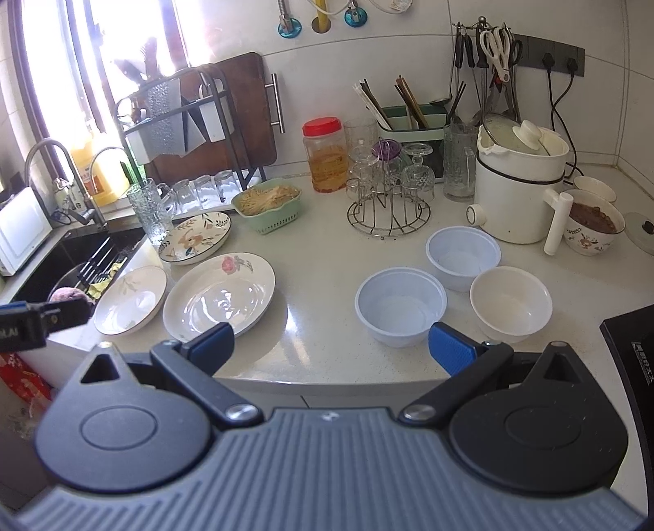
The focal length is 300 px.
(1) Camera-to-cream bowl near (x=511, y=304) range?
a. 251 centimeters
b. 37 centimeters
c. 71 centimeters
d. 133 centimeters
Solution: b
(2) Can you estimate how far the cream bowl near (x=511, y=304) is from pixel (x=543, y=60)?
a. 282 centimeters
b. 173 centimeters
c. 106 centimeters
d. 65 centimeters
Solution: d
(3) Which object lies further away from the lens, pixel (x=325, y=104) or pixel (x=413, y=48)?
a. pixel (x=413, y=48)
b. pixel (x=325, y=104)
Solution: b
(4) how far away is pixel (x=468, y=141) from the camera in this shot
a. 52 centimeters
b. 121 centimeters
c. 79 centimeters
d. 34 centimeters
Solution: a
(5) Pixel (x=206, y=194) further away than pixel (x=531, y=277)?
a. No
b. Yes
Solution: b
(6) Now find how far pixel (x=214, y=170) is from pixel (x=468, y=141).
a. 37 centimeters
b. 62 centimeters
c. 14 centimeters
d. 23 centimeters
Solution: b
(7) Where along the depth axis is pixel (x=214, y=170), counting from the camera?
a. 74 centimeters
b. 112 centimeters
c. 49 centimeters
Solution: a
